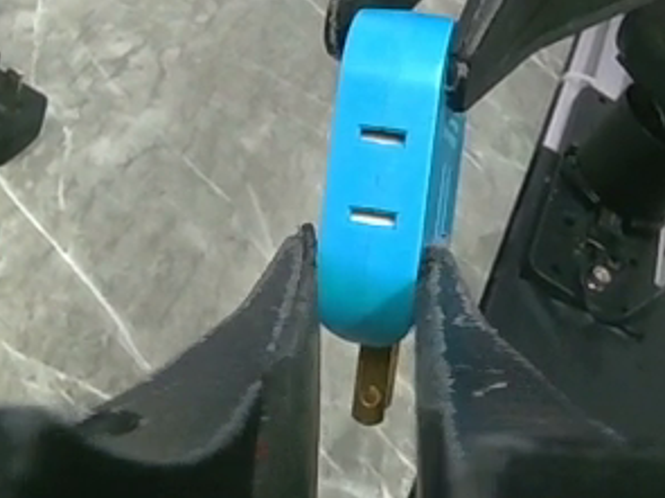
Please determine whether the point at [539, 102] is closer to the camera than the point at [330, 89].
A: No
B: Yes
A
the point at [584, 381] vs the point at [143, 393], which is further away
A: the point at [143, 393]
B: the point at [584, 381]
B
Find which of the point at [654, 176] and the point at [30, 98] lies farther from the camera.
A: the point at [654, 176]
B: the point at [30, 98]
A
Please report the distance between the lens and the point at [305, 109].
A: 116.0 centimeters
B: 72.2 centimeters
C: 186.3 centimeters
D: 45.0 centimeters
D
